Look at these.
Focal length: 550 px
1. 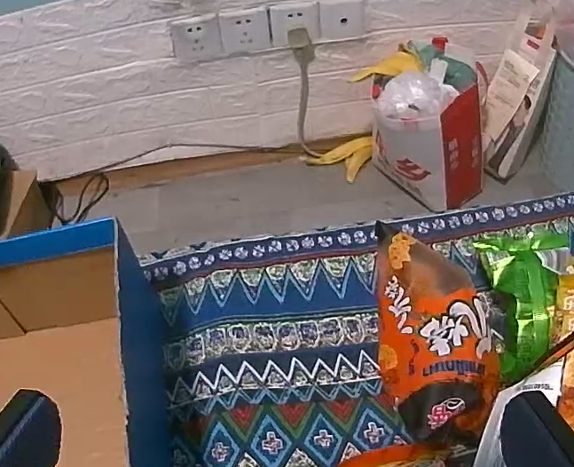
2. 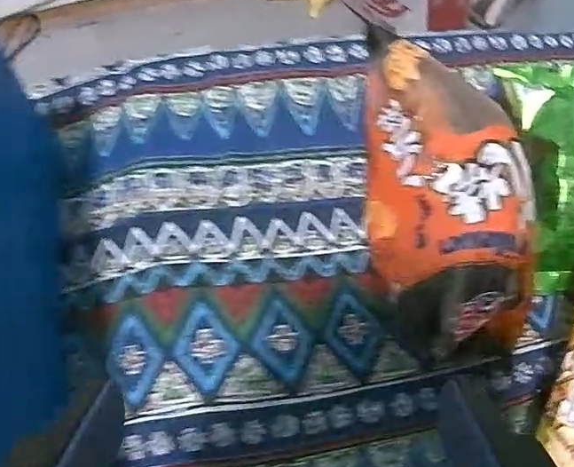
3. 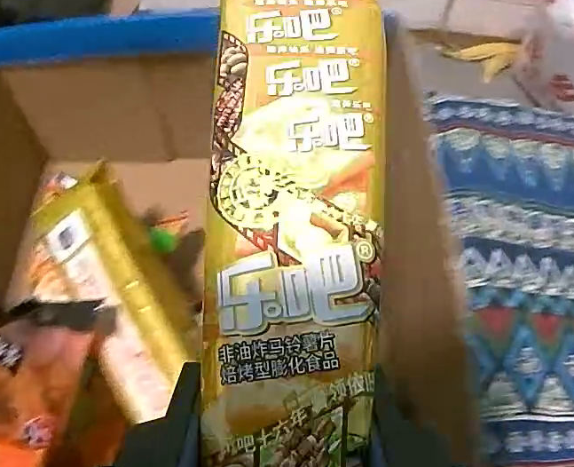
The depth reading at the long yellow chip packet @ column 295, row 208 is 4.1 inches.
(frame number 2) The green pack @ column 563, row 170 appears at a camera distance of 9.8 inches.
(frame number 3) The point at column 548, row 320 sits 10.7 inches from the camera.
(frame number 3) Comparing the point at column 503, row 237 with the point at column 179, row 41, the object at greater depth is the point at column 503, row 237.
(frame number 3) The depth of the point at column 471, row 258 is 11.1 inches.
